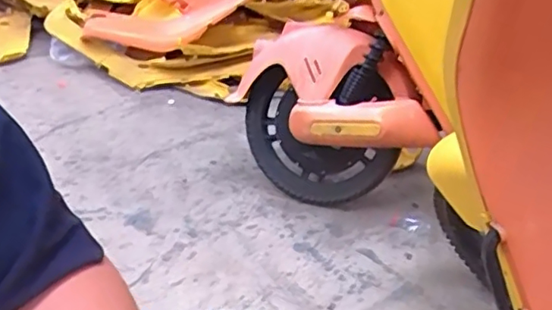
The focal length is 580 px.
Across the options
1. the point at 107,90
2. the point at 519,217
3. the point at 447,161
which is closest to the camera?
the point at 519,217

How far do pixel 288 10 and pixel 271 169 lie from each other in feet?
3.620

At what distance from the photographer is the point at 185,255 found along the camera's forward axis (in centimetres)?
120.2

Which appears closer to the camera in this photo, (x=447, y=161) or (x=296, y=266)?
(x=447, y=161)

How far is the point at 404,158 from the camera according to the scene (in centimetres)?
157.0

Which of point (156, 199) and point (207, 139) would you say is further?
point (207, 139)

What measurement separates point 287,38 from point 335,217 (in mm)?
422

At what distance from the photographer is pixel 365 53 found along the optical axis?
1219mm

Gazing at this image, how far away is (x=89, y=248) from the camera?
1.035 ft

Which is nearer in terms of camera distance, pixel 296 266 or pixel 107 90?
pixel 296 266

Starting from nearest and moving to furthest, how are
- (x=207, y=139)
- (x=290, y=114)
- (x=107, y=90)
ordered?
1. (x=290, y=114)
2. (x=207, y=139)
3. (x=107, y=90)

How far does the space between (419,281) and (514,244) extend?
1.408 feet

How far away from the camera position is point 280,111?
4.520 ft

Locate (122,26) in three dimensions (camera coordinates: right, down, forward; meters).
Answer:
(-0.593, -0.498, 2.322)

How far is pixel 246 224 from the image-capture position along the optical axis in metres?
1.334

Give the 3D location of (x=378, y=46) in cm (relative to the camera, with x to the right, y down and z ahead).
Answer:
(21.0, -22.1, 118.8)

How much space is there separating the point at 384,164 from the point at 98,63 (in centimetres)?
129.6

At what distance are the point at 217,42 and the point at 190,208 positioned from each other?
0.924m

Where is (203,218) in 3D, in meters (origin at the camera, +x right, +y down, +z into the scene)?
(-0.166, 0.148, 1.342)

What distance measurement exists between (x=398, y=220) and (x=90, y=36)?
147.1 cm

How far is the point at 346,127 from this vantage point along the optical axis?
122.2 cm

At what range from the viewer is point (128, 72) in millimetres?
2113

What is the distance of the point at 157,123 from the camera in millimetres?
1843
